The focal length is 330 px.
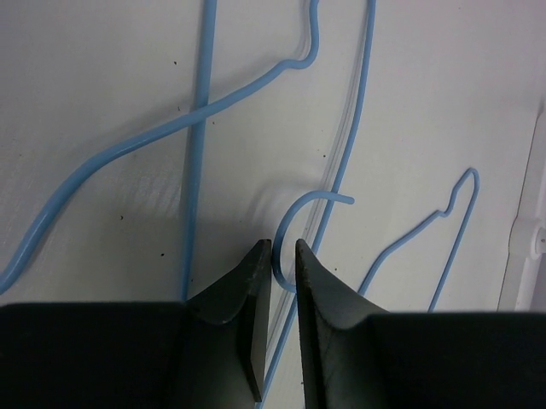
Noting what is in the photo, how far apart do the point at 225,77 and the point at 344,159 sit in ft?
0.269

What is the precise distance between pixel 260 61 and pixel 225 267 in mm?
88

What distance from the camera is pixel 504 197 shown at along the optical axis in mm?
405

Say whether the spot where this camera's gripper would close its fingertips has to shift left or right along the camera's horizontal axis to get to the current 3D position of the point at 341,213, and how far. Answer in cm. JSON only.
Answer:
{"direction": "right", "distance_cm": 3.6}

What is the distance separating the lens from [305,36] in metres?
0.155

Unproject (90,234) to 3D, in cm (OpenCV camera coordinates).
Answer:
(-5.9, 0.9, 10.5)

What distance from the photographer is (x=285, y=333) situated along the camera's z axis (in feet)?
0.561

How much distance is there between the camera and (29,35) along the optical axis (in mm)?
89

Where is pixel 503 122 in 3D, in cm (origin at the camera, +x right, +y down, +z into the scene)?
(25.0, -9.1, 36.4)

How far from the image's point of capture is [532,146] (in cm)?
45.5

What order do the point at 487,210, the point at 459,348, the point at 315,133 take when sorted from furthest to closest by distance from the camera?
the point at 487,210
the point at 315,133
the point at 459,348

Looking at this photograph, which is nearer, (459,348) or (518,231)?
(459,348)

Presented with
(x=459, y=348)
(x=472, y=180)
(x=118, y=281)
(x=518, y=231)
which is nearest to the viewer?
(x=459, y=348)

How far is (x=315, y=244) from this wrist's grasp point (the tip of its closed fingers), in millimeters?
34

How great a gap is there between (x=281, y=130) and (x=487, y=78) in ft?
0.893

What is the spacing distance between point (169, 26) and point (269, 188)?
0.243 feet

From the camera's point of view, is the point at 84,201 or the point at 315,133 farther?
the point at 315,133

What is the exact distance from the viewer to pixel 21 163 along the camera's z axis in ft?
0.299

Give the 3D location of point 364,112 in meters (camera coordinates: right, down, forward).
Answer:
(0.051, -0.054, 0.193)

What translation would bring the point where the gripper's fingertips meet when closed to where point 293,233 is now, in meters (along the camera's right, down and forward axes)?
(0.007, -0.005, 0.017)

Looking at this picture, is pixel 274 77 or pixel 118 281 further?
pixel 274 77

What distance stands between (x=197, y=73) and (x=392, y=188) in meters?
0.152

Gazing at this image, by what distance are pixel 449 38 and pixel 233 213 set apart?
0.746 feet

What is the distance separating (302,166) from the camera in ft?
0.539

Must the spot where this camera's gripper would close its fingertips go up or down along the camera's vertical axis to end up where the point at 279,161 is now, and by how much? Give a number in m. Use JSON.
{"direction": "up", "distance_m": 0.039}

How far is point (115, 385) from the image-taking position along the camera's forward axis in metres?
0.029

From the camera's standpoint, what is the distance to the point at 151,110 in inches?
4.43
